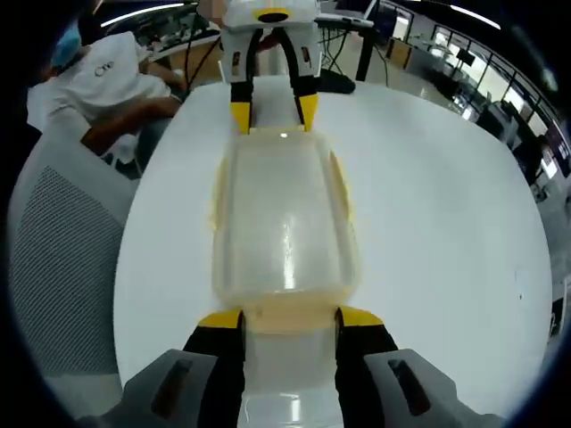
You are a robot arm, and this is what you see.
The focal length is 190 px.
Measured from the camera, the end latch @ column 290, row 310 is 0.120 m away.
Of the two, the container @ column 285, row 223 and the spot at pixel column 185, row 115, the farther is the spot at pixel column 185, row 115.
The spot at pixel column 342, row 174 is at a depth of 0.189 m.
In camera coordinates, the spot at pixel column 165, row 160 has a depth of 0.204 m.
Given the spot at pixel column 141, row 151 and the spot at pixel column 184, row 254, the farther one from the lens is the spot at pixel column 141, row 151.
